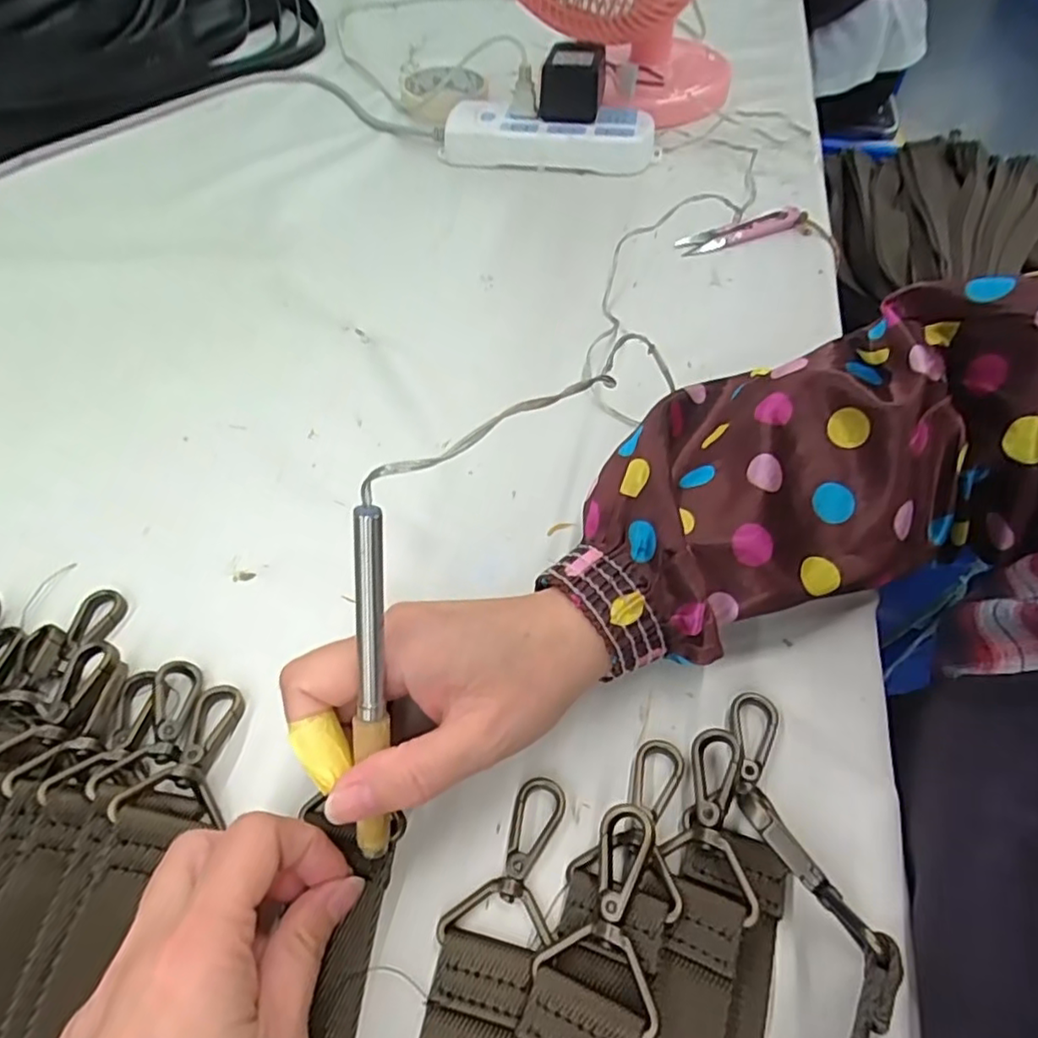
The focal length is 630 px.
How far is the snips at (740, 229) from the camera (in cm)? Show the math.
Edge pixels: (680, 250), (806, 212)
True size ≈ 10.1 cm
Size in the image = √((806 − 680)² + (250 − 212)²) = 132 px
Distance = focal length × true size ÷ size in the image = 630 × 10.1 ÷ 132 = 48.2 cm
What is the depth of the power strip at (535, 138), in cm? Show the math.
Edge pixels: (443, 133), (654, 142)
True size ≈ 19.3 cm
Size in the image = √((654 − 443)² + (142 − 133)²) = 211 px
Distance = focal length × true size ÷ size in the image = 630 × 19.3 ÷ 211 = 57.6 cm
